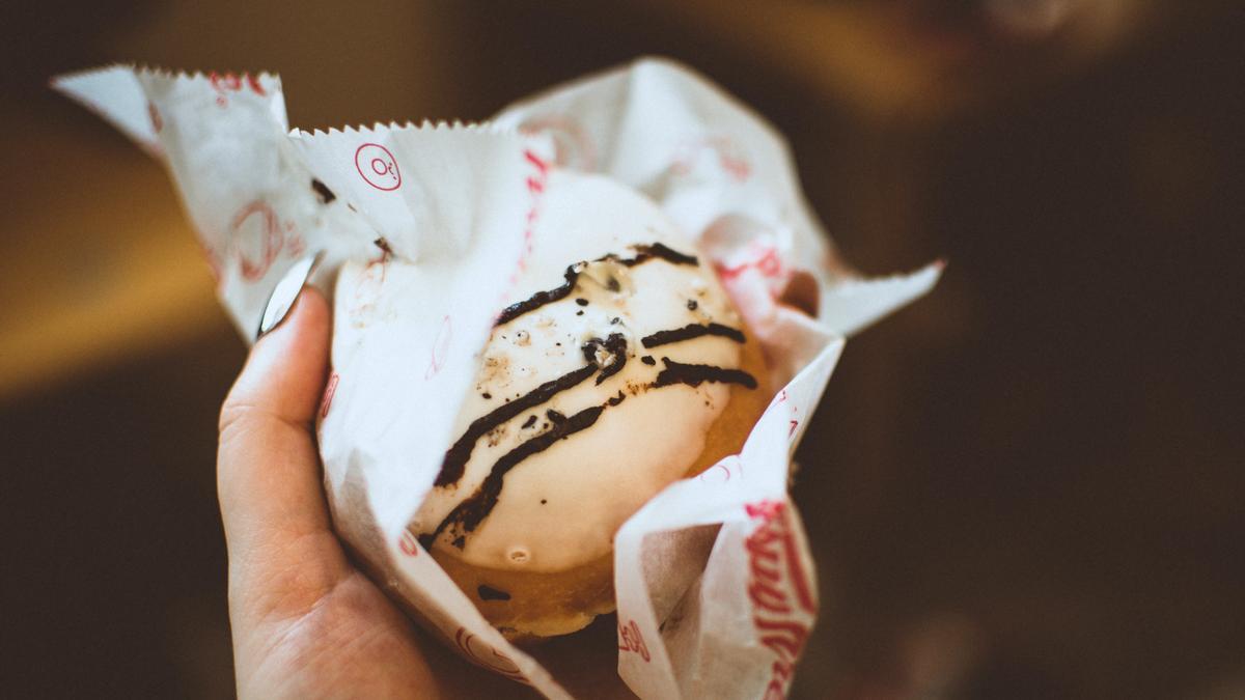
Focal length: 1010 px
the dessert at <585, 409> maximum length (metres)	0.087
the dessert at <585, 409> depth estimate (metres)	0.198
